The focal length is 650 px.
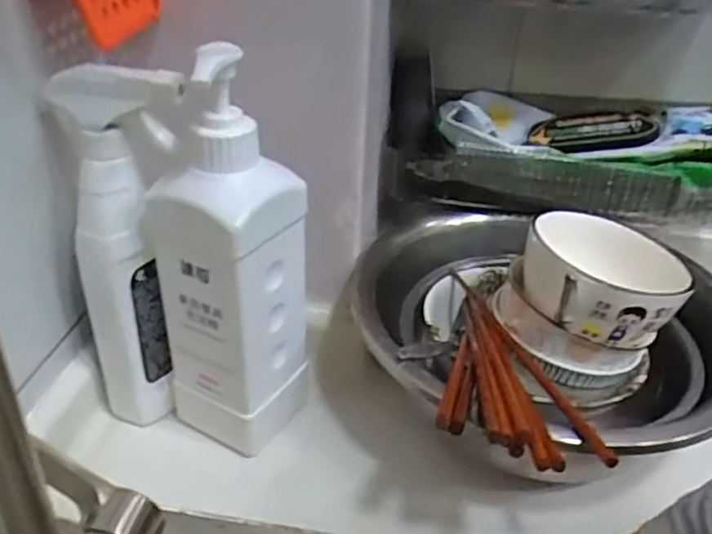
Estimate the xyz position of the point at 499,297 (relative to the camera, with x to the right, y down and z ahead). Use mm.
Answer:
(109, 23, 491)

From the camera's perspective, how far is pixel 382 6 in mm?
471

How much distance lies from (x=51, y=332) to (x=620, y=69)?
1.774ft

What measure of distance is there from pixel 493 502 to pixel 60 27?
1.416 feet

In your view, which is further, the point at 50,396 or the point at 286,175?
the point at 50,396

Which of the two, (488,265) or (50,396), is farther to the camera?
(488,265)

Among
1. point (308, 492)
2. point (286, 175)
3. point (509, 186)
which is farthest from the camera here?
point (509, 186)

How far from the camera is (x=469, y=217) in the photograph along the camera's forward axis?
23.55 inches

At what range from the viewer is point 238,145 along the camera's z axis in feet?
1.240

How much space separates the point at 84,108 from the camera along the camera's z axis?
387 mm

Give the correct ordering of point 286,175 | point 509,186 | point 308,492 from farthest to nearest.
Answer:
1. point 509,186
2. point 308,492
3. point 286,175

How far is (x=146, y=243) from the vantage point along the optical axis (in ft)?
1.387

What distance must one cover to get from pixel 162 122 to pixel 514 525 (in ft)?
1.148

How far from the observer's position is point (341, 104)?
1.630ft

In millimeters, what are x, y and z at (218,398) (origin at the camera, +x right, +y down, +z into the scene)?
(-99, 94, 463)

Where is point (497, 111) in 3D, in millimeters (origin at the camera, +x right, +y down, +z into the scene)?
(134, -147, 612)

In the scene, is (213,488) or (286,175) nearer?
(286,175)

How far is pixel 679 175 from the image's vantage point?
1.787 feet

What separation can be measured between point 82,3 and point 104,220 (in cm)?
12.8

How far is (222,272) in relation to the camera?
394 mm

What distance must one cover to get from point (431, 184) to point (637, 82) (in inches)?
9.73

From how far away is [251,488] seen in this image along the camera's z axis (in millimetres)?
455

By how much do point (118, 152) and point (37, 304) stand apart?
13.2 centimetres
